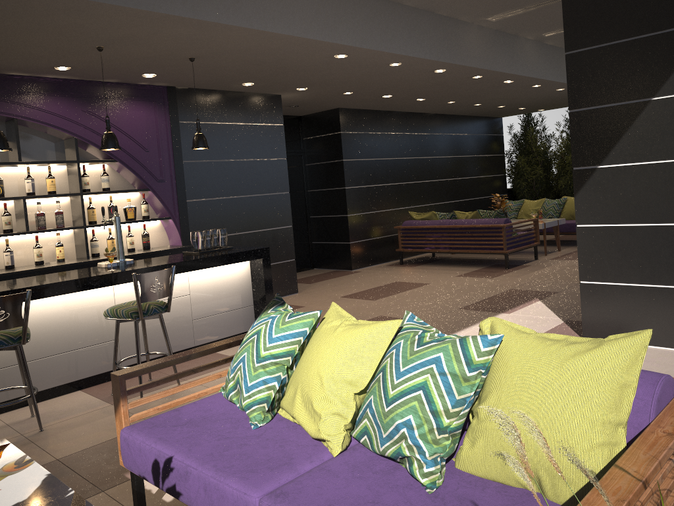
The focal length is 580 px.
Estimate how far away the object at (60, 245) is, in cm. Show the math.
Opposite edges: (57, 232), (61, 261)
True size ≈ 30.4 cm
Size in the image = √((61 − 57)² + (261 − 232)²) = 29 px
Distance from the camera = focal length × true size ÷ size in the image = 580 × 30.4 ÷ 29 = 608.0 cm
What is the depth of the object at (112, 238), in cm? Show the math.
Opposite edges: (109, 227), (112, 252)
True size ≈ 27.7 cm
Size in the image = √((112 − 109)² + (252 − 227)²) = 25 px
Distance from the camera = focal length × true size ÷ size in the image = 580 × 27.7 ÷ 25 = 642.6 cm
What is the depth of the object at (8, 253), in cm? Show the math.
Opposite edges: (6, 238), (9, 269)
True size ≈ 30.0 cm
Size in the image = √((9 − 6)² + (269 − 238)²) = 31 px
Distance from the camera = focal length × true size ÷ size in the image = 580 × 30.0 ÷ 31 = 561.3 cm
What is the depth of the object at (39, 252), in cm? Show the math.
Opposite edges: (36, 235), (39, 265)
True size ≈ 29.8 cm
Size in the image = √((39 − 36)² + (265 − 235)²) = 30 px
Distance from the camera = focal length × true size ÷ size in the image = 580 × 29.8 ÷ 30 = 576.1 cm
